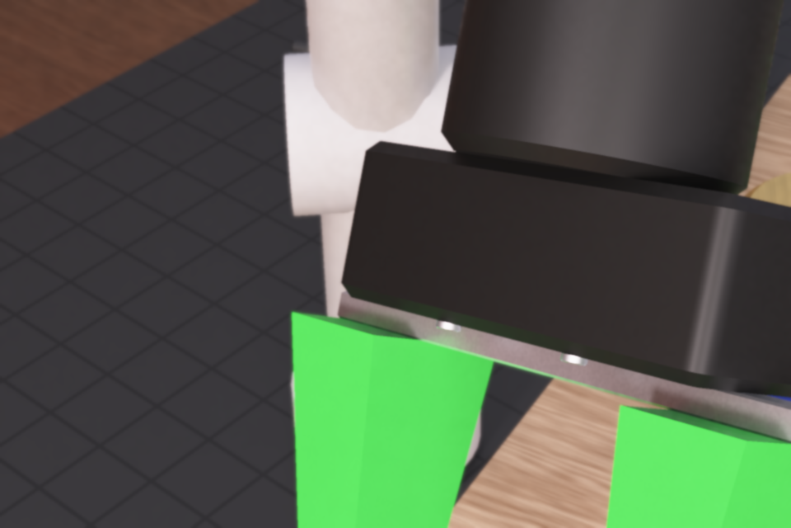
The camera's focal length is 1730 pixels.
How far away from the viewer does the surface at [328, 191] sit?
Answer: 23.3 in
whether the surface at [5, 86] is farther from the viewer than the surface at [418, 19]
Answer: yes
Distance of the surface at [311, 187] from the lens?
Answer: 23.2 in
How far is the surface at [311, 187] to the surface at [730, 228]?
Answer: 12.3 in
